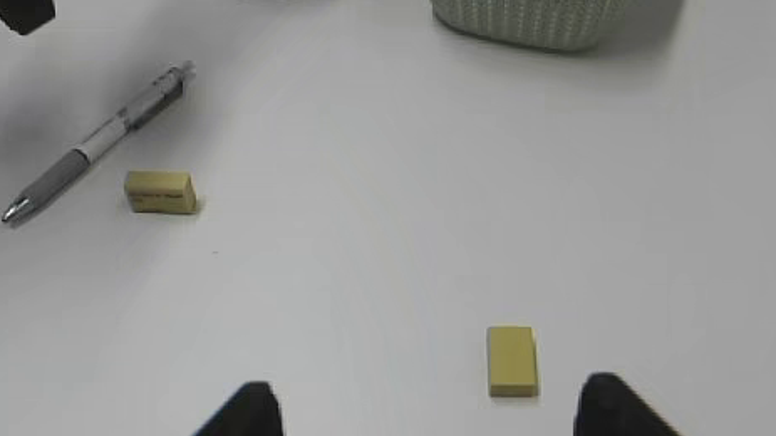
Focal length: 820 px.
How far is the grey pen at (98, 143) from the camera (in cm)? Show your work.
True span ≈ 14.5 cm
Edges: (3, 221), (193, 67)
Span in the image = √((193 − 3)² + (221 − 67)²) = 245 px
Depth = focal length × true span / span in the image = 820 × 14.5 / 245 = 48.5 cm
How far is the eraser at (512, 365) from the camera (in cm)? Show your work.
True span ≈ 3.3 cm
Edges: (512, 327), (512, 396)
Span in the image = 396 − 327 = 69 px
Depth = focal length × true span / span in the image = 820 × 3.3 / 69 = 39.2 cm
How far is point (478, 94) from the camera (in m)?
0.502
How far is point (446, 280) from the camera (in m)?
0.416
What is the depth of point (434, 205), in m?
0.447
